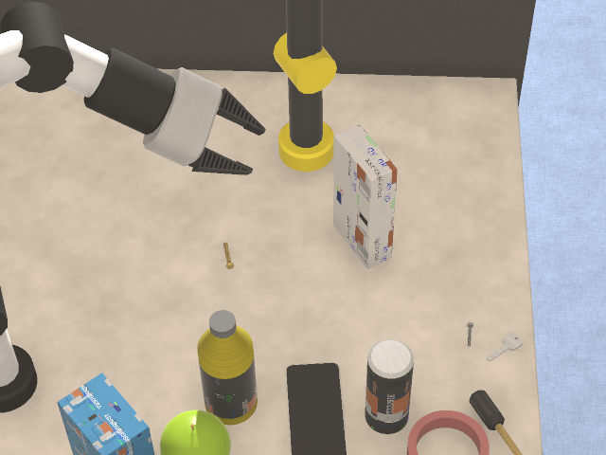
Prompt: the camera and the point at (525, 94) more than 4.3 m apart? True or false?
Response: False

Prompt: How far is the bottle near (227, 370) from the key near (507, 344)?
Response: 0.38 m

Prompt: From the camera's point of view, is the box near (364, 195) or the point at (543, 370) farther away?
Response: The point at (543, 370)

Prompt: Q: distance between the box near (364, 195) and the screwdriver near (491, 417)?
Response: 0.31 m

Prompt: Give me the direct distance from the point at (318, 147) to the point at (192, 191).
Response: 0.19 m

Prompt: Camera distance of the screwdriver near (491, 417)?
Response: 1.57 m

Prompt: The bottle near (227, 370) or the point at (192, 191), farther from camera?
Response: The point at (192, 191)

